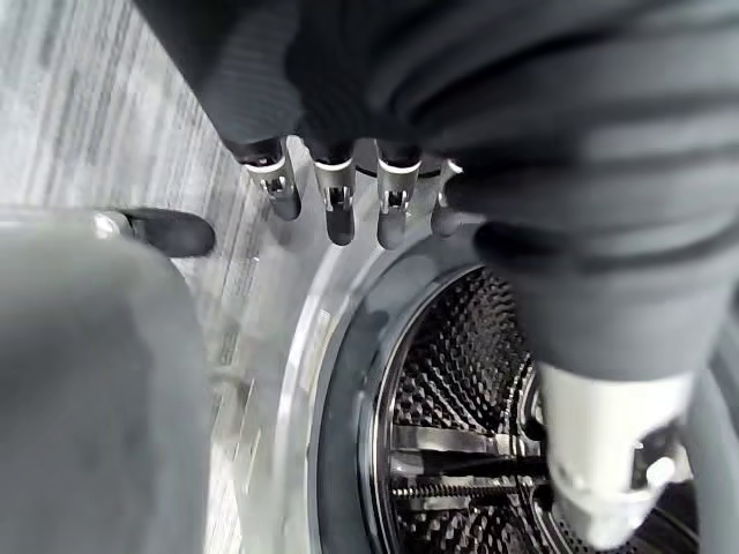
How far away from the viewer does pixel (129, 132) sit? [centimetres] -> 47.4 cm
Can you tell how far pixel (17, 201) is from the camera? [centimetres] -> 44.6 cm
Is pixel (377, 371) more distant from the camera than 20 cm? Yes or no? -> yes
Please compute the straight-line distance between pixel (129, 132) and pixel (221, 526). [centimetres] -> 66.3 cm
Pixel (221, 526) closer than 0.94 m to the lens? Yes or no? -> yes
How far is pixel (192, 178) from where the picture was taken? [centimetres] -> 51.1 cm
